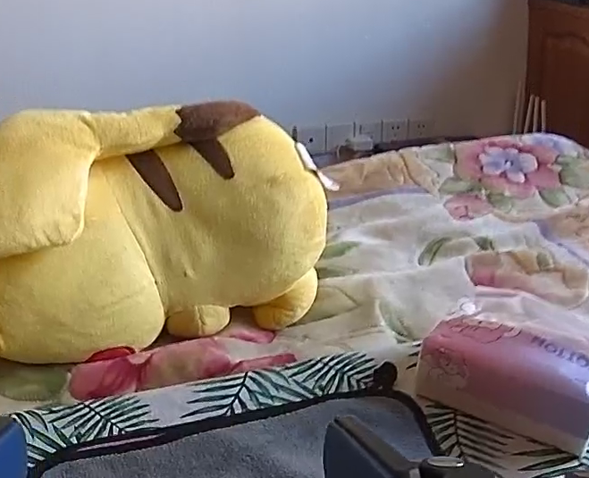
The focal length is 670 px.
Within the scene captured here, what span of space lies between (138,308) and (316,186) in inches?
8.27

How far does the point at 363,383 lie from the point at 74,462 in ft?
0.808

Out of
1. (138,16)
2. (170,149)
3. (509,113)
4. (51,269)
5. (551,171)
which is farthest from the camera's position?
(509,113)

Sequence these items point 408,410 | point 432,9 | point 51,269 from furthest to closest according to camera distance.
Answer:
point 432,9 > point 51,269 > point 408,410

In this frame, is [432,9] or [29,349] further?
[432,9]

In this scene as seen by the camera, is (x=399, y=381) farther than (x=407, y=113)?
No

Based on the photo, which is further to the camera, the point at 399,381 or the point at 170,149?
the point at 170,149

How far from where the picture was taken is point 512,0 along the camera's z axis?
1.788 metres

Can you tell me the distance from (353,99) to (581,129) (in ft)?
2.132

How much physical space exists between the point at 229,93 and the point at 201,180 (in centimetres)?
108.1

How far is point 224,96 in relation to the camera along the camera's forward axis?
164.3 centimetres

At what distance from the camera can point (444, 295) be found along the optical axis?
720 mm

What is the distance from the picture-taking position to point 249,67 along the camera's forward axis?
1634 mm

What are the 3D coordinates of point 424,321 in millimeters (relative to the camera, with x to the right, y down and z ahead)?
(137, 83, 681)

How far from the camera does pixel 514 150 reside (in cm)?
104.9

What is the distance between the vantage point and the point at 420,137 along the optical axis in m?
1.876

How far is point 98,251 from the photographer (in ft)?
1.847

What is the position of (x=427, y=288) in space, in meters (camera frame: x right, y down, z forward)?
(0.149, 0.053, 0.733)

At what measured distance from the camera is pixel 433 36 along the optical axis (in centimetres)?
175.9

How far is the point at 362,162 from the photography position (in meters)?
0.995

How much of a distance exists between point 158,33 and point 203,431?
1249mm

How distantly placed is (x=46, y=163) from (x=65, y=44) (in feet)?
3.435

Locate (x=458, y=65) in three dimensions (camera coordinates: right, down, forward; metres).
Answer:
(0.477, -0.491, 1.822)
